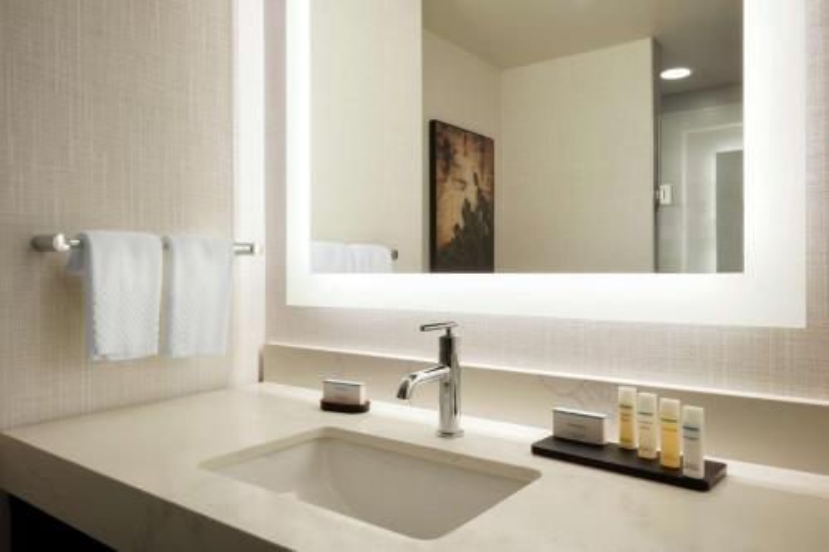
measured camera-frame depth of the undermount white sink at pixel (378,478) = 1.3 metres
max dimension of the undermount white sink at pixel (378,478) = 0.5 metres
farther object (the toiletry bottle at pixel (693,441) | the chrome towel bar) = the chrome towel bar
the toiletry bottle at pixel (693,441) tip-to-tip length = 0.1 metres
